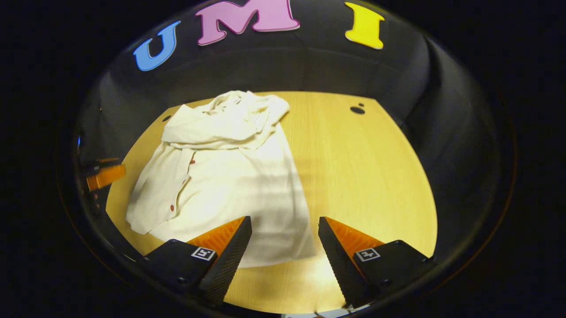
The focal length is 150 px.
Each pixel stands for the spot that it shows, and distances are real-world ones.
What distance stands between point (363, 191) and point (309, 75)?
0.506 m

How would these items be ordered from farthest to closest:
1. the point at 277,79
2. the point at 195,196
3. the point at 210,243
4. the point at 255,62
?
the point at 277,79, the point at 255,62, the point at 195,196, the point at 210,243

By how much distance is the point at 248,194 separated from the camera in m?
0.241

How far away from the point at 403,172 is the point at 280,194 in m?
0.308

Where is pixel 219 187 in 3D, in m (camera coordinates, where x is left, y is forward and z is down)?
(0.123, 0.248, 0.054)

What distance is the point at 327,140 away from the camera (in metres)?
0.336

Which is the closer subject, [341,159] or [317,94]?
[341,159]

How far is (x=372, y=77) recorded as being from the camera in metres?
0.414

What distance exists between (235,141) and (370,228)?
33.7 cm

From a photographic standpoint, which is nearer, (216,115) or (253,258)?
(253,258)

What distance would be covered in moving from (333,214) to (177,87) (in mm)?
829

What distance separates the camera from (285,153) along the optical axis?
30.2 centimetres

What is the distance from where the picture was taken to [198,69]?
388mm

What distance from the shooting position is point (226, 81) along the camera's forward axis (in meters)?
0.478

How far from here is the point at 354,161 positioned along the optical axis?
0.957ft

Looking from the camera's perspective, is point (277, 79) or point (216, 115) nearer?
point (216, 115)

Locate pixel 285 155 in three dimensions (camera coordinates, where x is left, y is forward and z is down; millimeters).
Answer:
(-5, 298, -17)

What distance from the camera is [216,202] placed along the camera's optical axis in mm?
230

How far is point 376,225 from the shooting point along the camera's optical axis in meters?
0.194

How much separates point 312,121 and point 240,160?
23.9 cm

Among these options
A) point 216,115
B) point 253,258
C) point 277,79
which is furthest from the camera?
point 277,79

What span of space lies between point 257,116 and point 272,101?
0.344ft

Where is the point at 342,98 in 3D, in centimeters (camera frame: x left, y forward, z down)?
(-24.6, 50.3, -30.4)
